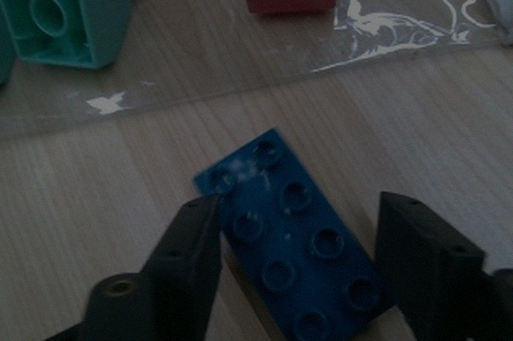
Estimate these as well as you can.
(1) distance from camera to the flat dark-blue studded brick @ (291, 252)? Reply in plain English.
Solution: The distance between the lens and the flat dark-blue studded brick @ (291, 252) is 10.5 cm.
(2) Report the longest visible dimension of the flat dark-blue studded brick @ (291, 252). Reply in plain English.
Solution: The true length of the flat dark-blue studded brick @ (291, 252), not its pixel size, is 6.5 cm.
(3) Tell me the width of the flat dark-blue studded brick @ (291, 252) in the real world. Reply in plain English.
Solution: Side to side, the width of the flat dark-blue studded brick @ (291, 252) is about 3.3 cm.
